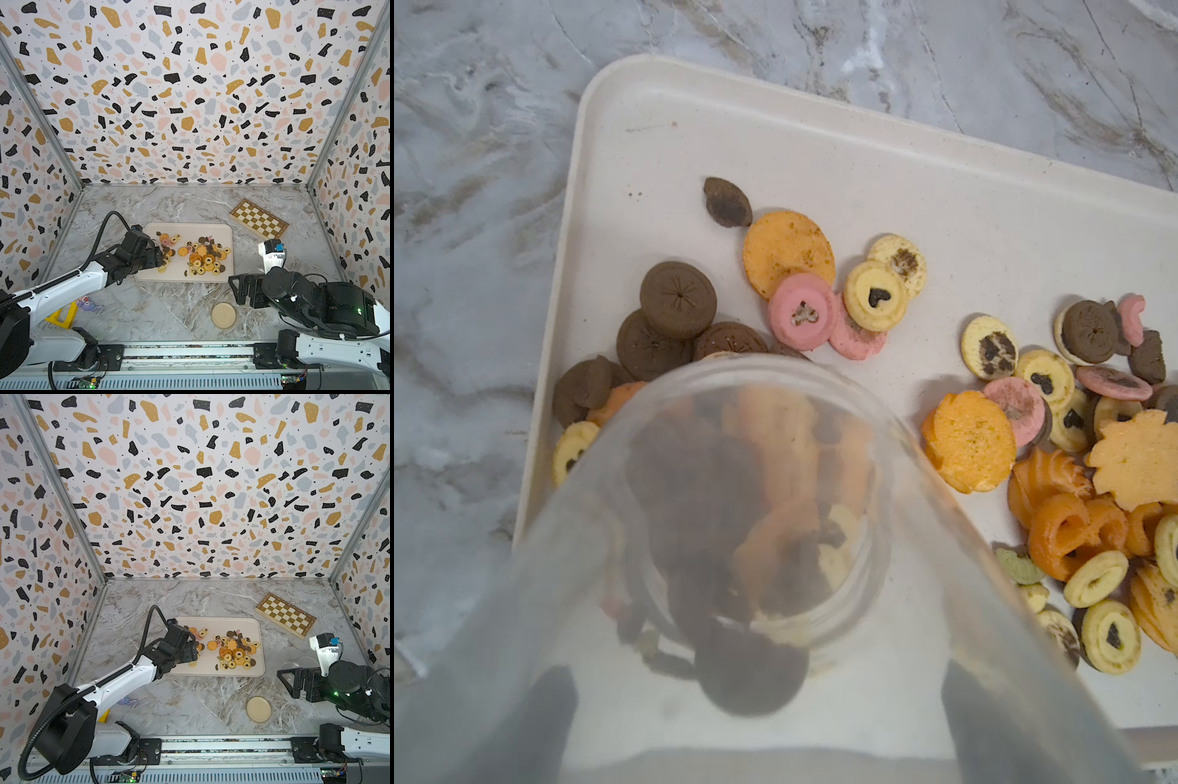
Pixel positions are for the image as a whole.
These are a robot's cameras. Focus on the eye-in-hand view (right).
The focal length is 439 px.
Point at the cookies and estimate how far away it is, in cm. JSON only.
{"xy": [1125, 476], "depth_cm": 19.7}
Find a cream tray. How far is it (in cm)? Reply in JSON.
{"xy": [888, 170], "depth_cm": 21.5}
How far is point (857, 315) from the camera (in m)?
0.194
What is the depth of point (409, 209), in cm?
16.6
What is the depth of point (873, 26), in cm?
23.0
